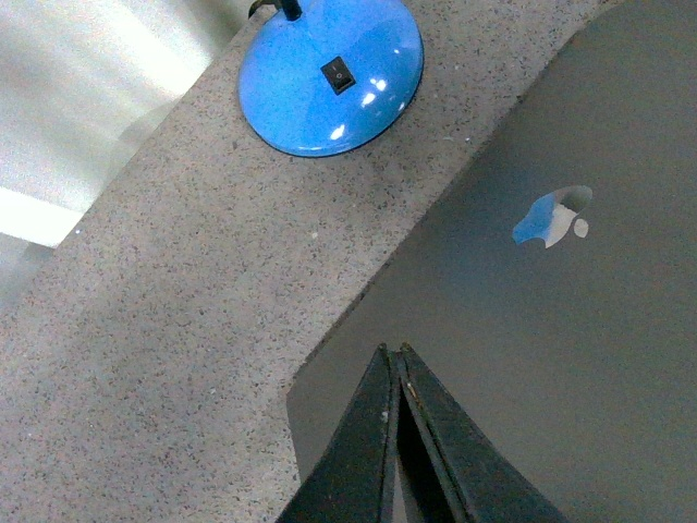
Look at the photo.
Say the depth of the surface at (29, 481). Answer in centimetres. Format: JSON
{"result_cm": 30.8}
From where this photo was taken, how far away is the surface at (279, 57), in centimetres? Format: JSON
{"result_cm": 31.0}
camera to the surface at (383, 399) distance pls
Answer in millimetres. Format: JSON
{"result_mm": 78}
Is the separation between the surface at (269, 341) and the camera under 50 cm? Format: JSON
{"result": true}
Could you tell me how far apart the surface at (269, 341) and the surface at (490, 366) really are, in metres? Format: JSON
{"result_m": 0.137}
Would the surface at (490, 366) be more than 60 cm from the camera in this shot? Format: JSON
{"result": false}
